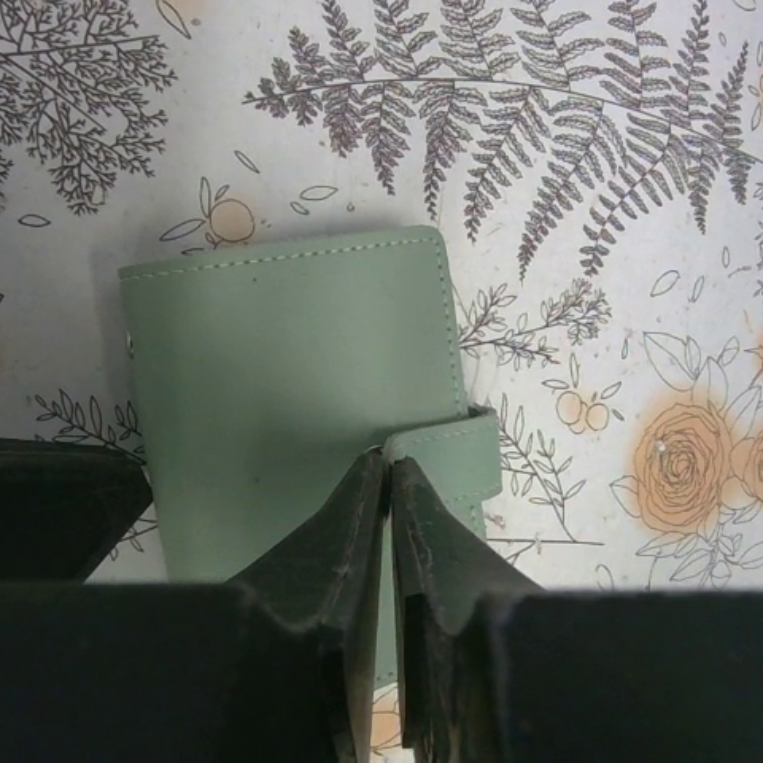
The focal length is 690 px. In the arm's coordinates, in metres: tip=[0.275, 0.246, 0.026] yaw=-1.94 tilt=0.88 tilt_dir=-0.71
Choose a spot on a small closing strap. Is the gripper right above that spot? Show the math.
Small closing strap: pixel (455, 449)
Where the gripper would land: (351, 457)
Error right in the image ≈ 0.020 m
Error up in the image ≈ 0.003 m
Image right, in the arm's axes = (cos(yaw), sin(yaw)) = (cos(-1.94), sin(-1.94)) = (-0.361, -0.933)
Image up, in the arm's axes = (-sin(yaw), cos(yaw)) = (0.933, -0.361)
Move = error right * image right + error up * image up = 0.020 * (-0.361, -0.933) + 0.003 * (0.933, -0.361) = (-0.004, -0.020) m
New position = tip + move = (0.275, 0.246) + (-0.004, -0.020) = (0.271, 0.226) m
Length of the move = sqrt((-0.004)^2 + (-0.020)^2) = 0.02040 m
Lined up (within 0.02 m)? 0.02040 >= 0.02, so no
